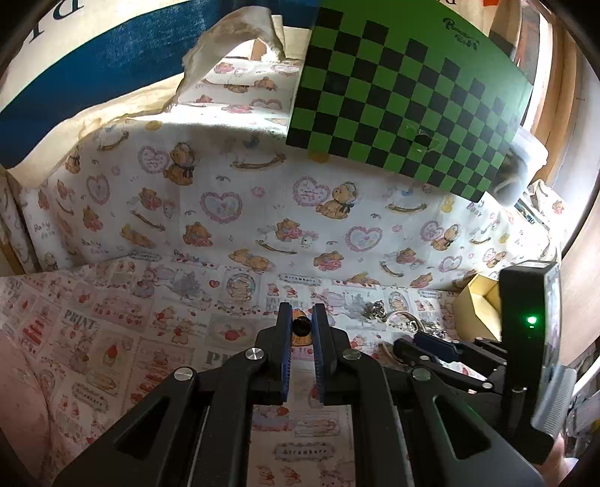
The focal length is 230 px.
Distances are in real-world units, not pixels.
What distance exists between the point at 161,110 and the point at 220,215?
10.4 cm

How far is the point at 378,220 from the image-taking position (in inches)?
7.61

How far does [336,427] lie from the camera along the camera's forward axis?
0.131m

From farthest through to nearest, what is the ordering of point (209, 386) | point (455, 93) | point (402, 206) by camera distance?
1. point (402, 206)
2. point (455, 93)
3. point (209, 386)

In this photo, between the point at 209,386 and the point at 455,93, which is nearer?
the point at 209,386

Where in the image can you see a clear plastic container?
(521, 169)

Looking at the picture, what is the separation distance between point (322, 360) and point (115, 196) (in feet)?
0.706

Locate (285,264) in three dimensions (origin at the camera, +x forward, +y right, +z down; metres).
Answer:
(0.226, -0.013, 0.014)

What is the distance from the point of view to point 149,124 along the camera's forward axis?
129 mm

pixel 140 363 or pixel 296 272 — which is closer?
pixel 140 363

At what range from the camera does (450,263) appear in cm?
23.5

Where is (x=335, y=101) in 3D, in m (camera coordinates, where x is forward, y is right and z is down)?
(0.108, 0.020, -0.083)

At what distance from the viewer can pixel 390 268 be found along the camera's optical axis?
240mm

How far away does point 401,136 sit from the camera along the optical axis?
0.121 m

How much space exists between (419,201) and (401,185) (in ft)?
0.087

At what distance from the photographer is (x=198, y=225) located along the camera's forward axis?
0.191 metres

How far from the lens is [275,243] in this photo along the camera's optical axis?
206 mm

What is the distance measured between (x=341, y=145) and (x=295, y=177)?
0.153ft
